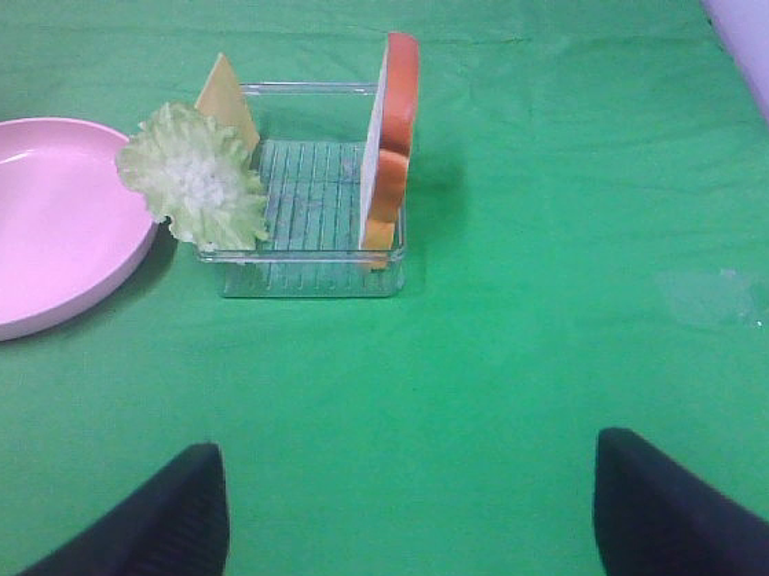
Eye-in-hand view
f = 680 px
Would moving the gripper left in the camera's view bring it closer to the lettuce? yes
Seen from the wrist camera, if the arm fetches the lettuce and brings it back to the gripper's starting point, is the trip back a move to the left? no
